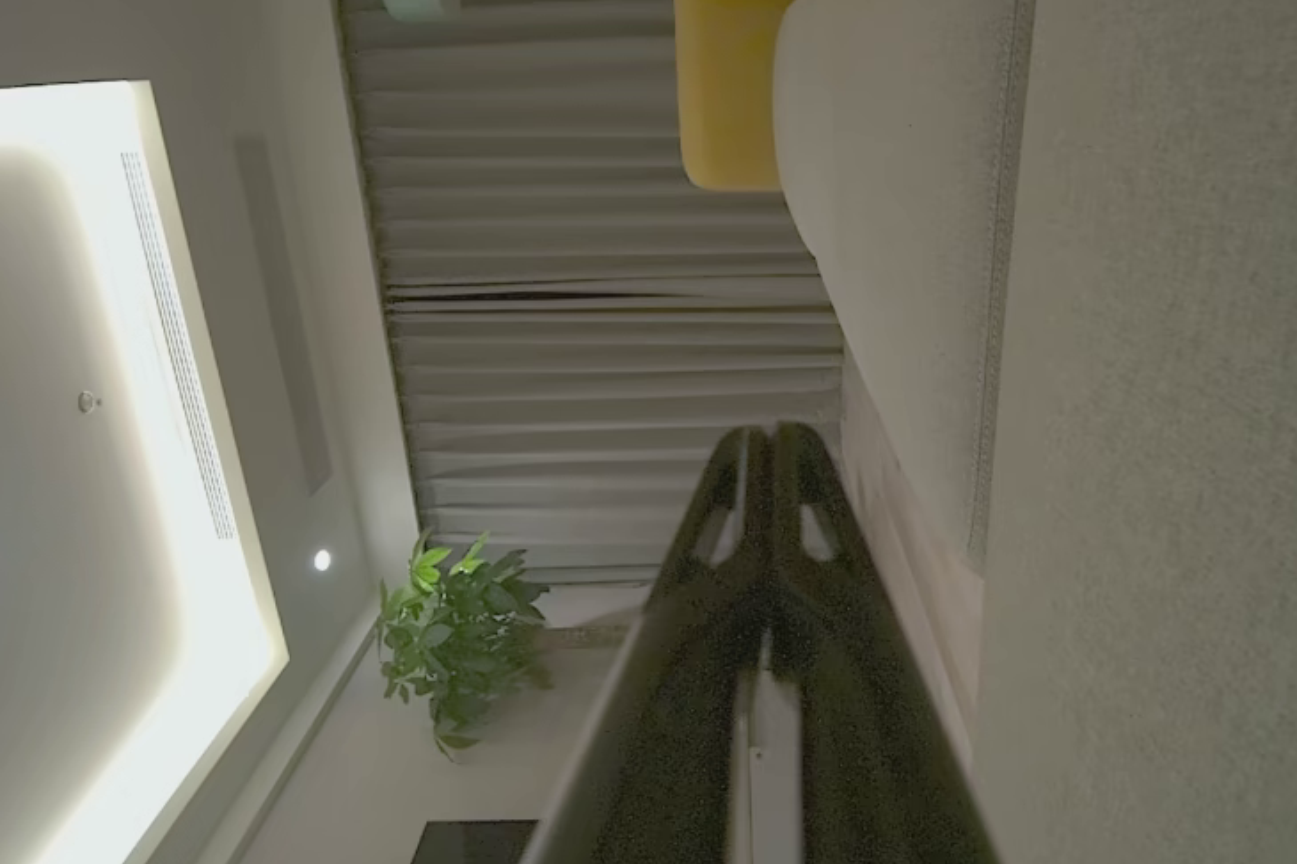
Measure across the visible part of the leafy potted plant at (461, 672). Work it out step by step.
True span ≈ 76.4 cm
Endpoints: (461, 550), (461, 751)
Apparent span = 751 - 550 = 201 px
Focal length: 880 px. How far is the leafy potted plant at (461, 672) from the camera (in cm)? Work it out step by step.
Depth = focal length × true span / apparent span = 880 × 76.4 / 201 = 334.5 cm
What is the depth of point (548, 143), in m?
3.57
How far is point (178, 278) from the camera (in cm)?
274.0
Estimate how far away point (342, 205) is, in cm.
360.5
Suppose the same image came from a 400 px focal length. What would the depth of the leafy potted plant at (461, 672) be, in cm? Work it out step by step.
Depth = focal length × true span / apparent span = 400 × 76.4 / 201 = 152.0 cm
